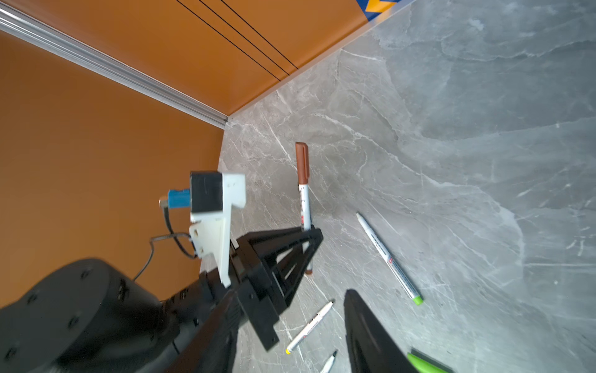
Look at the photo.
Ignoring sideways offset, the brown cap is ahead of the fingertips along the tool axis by 14.1 cm.
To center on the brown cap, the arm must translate right.
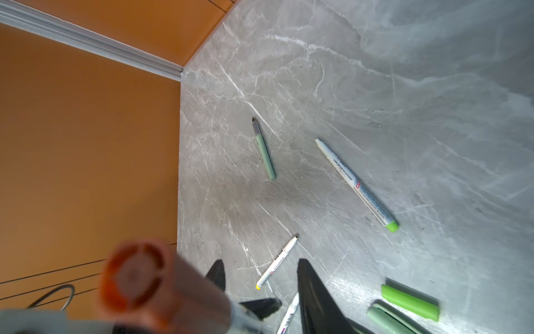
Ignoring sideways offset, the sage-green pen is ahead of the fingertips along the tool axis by 24.9 cm.
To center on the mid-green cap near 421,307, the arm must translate right.
